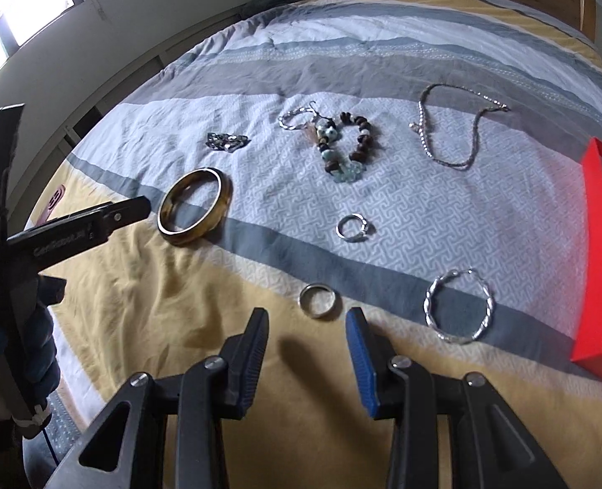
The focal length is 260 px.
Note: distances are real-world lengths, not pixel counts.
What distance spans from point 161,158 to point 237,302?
0.742 ft

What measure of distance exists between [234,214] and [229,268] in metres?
0.044

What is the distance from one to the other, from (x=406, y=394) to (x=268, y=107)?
0.299 meters

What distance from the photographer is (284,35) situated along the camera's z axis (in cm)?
48.4

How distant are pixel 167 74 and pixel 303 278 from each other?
0.733 metres

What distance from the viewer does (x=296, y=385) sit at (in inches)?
4.60

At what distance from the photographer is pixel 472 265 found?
123mm

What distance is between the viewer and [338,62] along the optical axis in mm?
306

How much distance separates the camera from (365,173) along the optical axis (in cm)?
17.6

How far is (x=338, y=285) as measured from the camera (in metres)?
0.140

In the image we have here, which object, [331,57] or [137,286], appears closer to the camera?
[137,286]

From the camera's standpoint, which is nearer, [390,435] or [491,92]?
[390,435]

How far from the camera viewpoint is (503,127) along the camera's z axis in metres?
0.169

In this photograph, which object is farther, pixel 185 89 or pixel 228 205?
pixel 185 89

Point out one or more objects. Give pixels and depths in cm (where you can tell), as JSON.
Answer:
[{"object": "chain necklace", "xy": [424, 133]}, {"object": "red box", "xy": [595, 258]}, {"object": "small stone ring", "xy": [340, 230]}, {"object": "striped bedspread", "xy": [325, 404], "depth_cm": 10.8}, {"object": "bead bracelet", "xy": [363, 133]}, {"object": "twisted silver bracelet", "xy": [432, 300]}]

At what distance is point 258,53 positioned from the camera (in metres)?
0.429

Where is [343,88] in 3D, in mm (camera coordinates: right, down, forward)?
(47, -178, 253)

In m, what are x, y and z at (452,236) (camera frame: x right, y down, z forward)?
(0.090, -0.005, 0.135)
